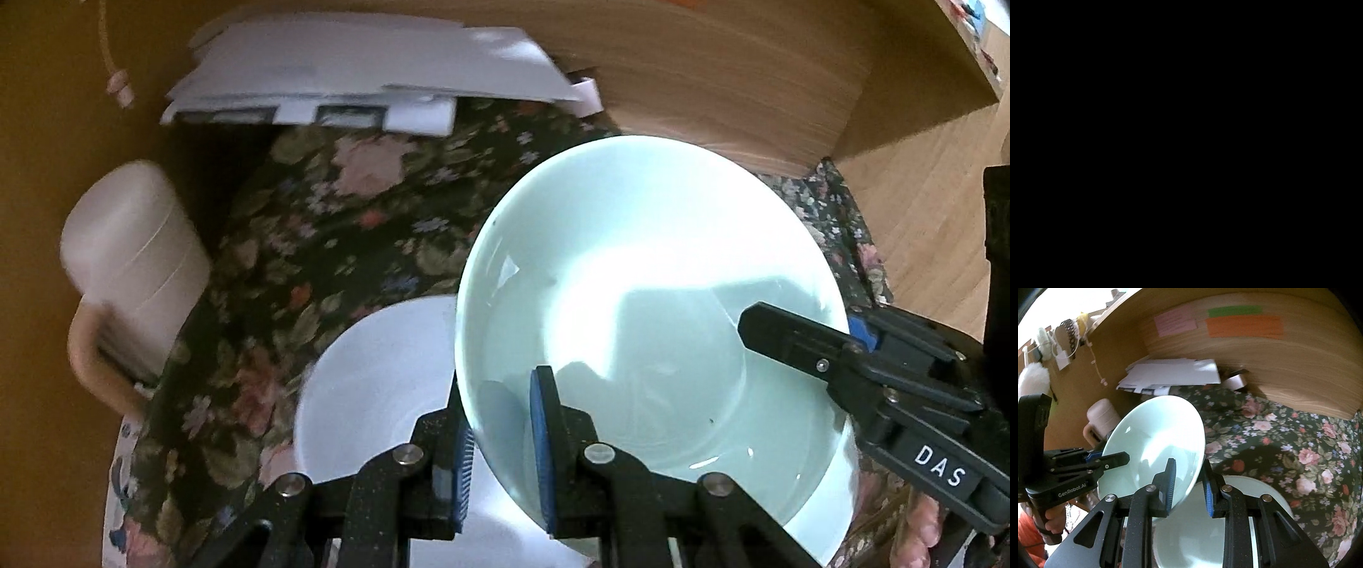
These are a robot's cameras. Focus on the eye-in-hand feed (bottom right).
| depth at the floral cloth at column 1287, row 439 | 9.5 in |
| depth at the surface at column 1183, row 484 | 5.1 in |
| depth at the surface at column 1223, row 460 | 10.0 in |
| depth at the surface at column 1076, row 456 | 5.3 in |
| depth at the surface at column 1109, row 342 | 11.9 in |
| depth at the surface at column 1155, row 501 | 2.8 in |
